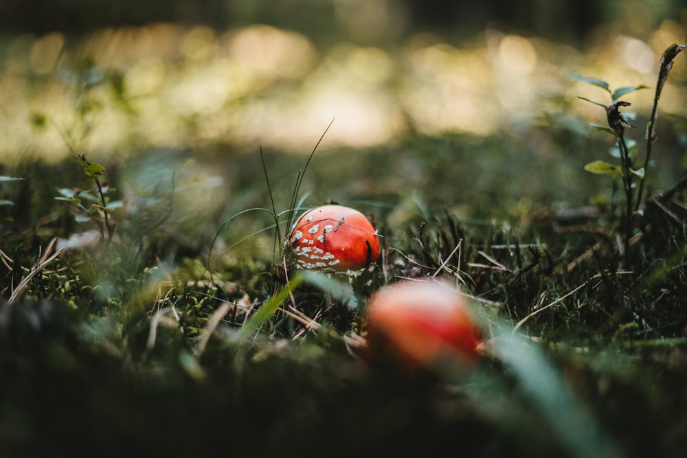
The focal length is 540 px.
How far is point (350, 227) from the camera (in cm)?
31.1
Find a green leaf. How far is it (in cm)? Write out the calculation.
Location: (267, 310)
Opposite edges: (235, 340), (302, 275)
Apparent size = √((302 - 235)² + (340 - 275)²) = 93 px
True size ≈ 4.5 cm
Depth = focal length × true size / apparent size = 540 × 4.5 / 93 = 26.1 cm
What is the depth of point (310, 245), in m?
0.308
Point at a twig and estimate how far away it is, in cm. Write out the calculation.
Location: (36, 270)
Opposite edges: (9, 303), (56, 237)
Apparent size = √((56 - 9)² + (303 - 237)²) = 81 px
True size ≈ 4.5 cm
Depth = focal length × true size / apparent size = 540 × 4.5 / 81 = 30.0 cm
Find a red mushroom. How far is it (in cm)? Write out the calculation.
Location: (421, 323)
Opposite edges: (367, 314), (480, 334)
Apparent size = √((480 - 367)² + (334 - 314)²) = 115 px
True size ≈ 4.9 cm
Depth = focal length × true size / apparent size = 540 × 4.9 / 115 = 23.0 cm
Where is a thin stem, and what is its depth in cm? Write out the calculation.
Location: (648, 143)
Opposite edges: (636, 210), (659, 75)
Apparent size = √((659 - 636)² + (210 - 75)²) = 137 px
True size ≈ 7.3 cm
Depth = focal length × true size / apparent size = 540 × 7.3 / 137 = 28.8 cm
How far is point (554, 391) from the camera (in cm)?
19.9
